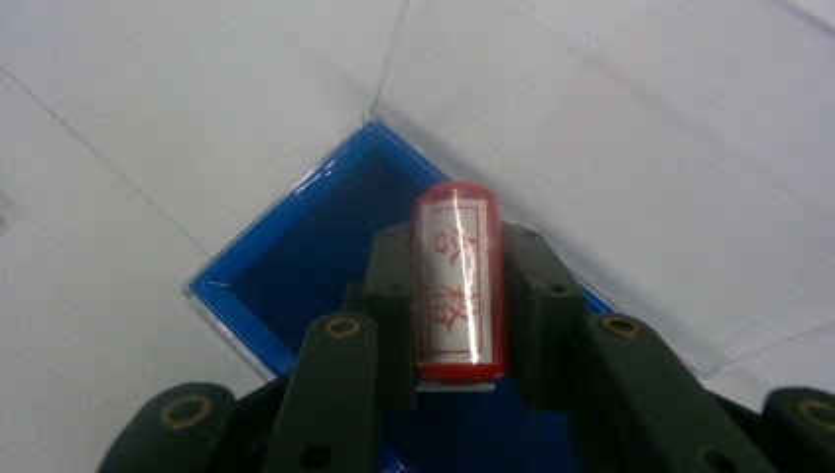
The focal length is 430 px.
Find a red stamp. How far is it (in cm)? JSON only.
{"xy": [459, 286], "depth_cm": 9.1}
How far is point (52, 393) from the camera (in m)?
0.131
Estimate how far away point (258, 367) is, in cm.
12.4
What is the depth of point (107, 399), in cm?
13.1
